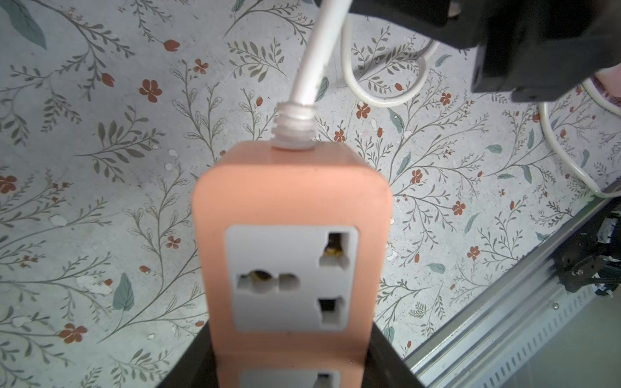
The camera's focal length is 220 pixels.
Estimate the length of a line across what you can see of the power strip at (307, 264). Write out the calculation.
Real span ≈ 4.8 cm
Endpoints: (201, 264), (383, 264)
Span in the image = 383 - 201 = 182 px
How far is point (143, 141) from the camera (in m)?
0.18
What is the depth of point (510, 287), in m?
0.29
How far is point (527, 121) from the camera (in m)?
0.26
